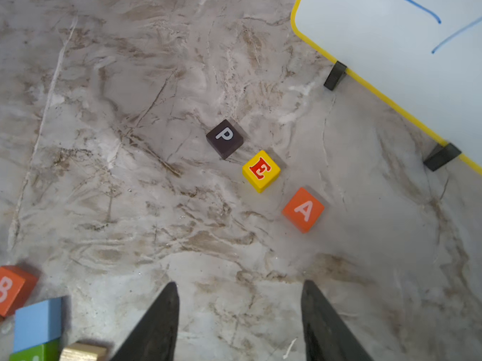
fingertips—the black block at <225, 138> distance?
7.0 inches.
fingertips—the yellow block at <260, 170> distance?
6.0 inches.
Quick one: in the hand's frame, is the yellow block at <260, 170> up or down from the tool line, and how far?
Down by 1.2 inches.
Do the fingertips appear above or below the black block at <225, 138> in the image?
Below.
